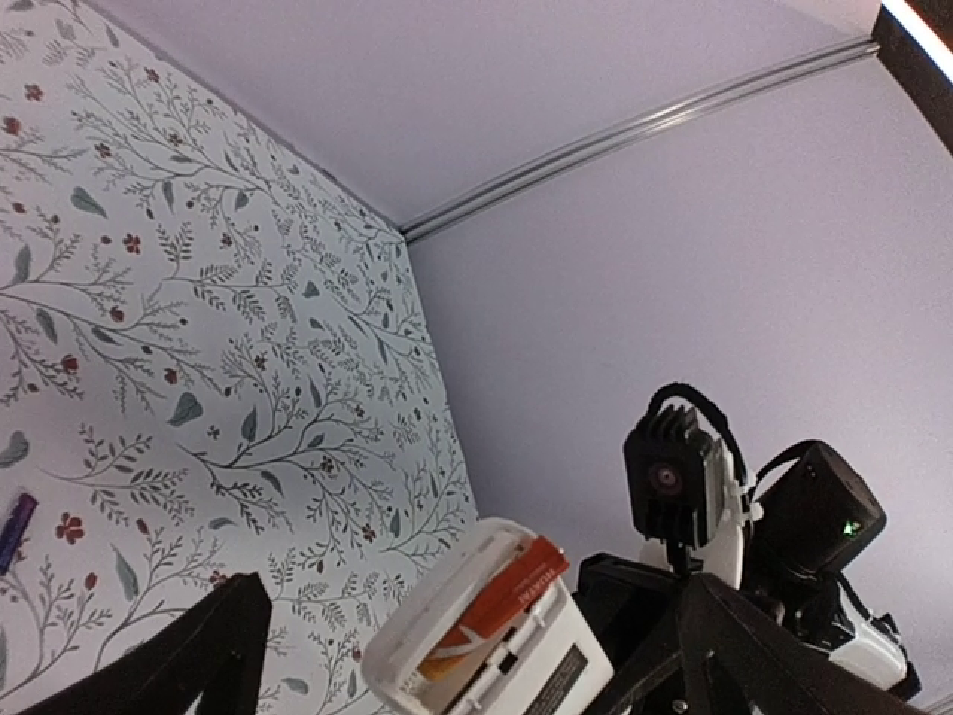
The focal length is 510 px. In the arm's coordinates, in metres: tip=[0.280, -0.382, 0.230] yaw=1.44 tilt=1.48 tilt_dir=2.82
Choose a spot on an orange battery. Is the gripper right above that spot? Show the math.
Orange battery: pixel (514, 589)
Spot straight below the gripper: (410, 624)
Gap right in the picture ≈ 0.014 m
Gap up in the picture ≈ 0.011 m
Picture right, in the arm's axes = (cos(yaw), sin(yaw)) = (cos(1.44), sin(1.44)) = (0.130, 0.991)
Picture up, in the arm's axes = (-sin(yaw), cos(yaw)) = (-0.991, 0.130)
Move = gap right · picture right + gap up · picture up = 0.014 · (0.130, 0.991) + 0.011 · (-0.991, 0.130) = (-0.009, 0.015) m
Goal = tip + move = (0.280, -0.382) + (-0.009, 0.015) = (0.271, -0.367) m
Distance to move = √((-0.009)² + 0.015²) = 0.017 m
Lined up (within 0.02 m)? 0.017 < 0.02, so yes
